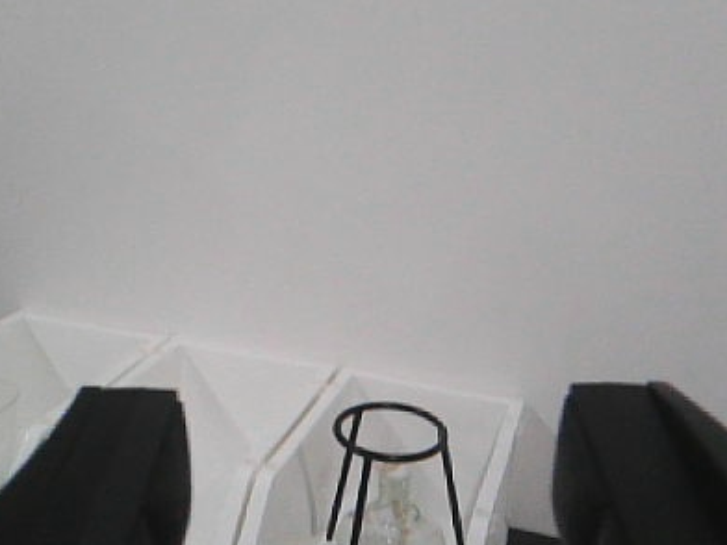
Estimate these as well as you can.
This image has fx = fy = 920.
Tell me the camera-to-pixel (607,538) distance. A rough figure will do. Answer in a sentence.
From the lens, pixel (607,538) is about 95 millimeters away.
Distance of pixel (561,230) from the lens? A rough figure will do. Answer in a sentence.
The estimated depth of pixel (561,230) from the camera is 716 millimeters.
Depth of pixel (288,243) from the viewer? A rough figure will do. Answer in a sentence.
Pixel (288,243) sits 785 millimeters from the camera.
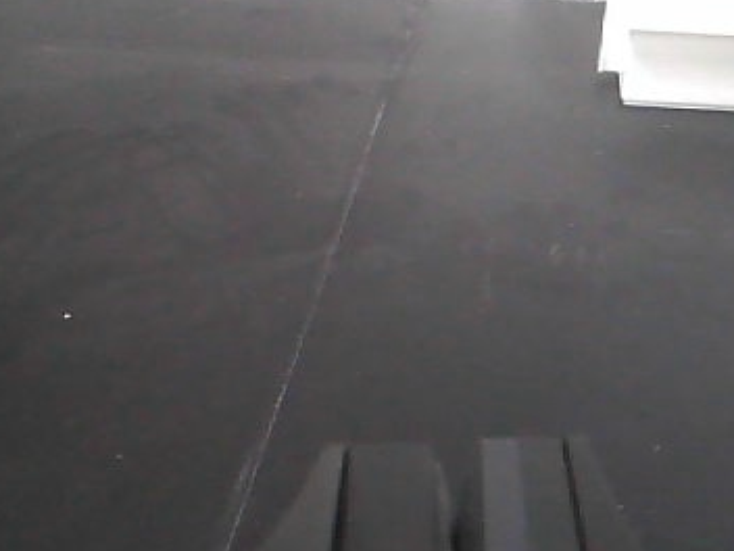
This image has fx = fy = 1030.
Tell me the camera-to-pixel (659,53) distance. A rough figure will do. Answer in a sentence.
From the lens, pixel (659,53) is about 556 millimeters away.
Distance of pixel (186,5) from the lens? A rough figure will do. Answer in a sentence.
The estimated depth of pixel (186,5) from the camera is 726 millimeters.
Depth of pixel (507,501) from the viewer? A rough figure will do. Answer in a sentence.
Pixel (507,501) sits 99 millimeters from the camera.
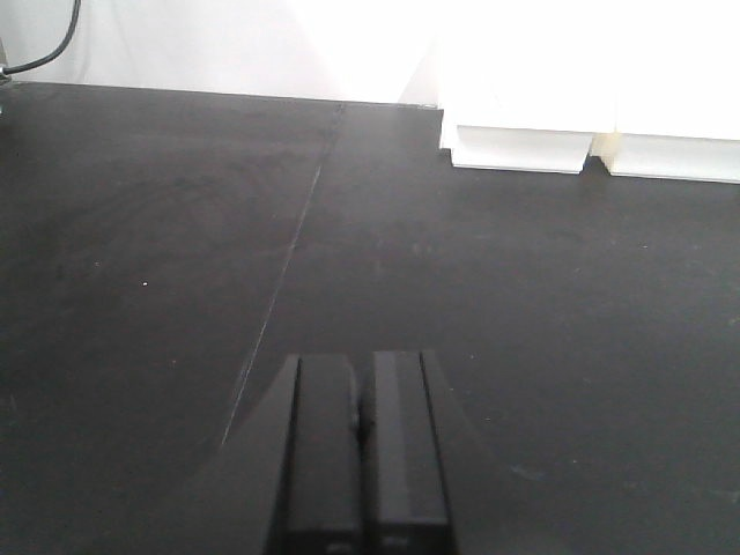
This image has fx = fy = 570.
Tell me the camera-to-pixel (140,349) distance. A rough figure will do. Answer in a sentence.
From the lens, pixel (140,349) is about 349 millimeters away.
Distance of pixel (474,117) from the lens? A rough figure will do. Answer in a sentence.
The estimated depth of pixel (474,117) from the camera is 544 millimeters.
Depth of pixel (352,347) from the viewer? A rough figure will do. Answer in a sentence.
Pixel (352,347) sits 355 millimeters from the camera.
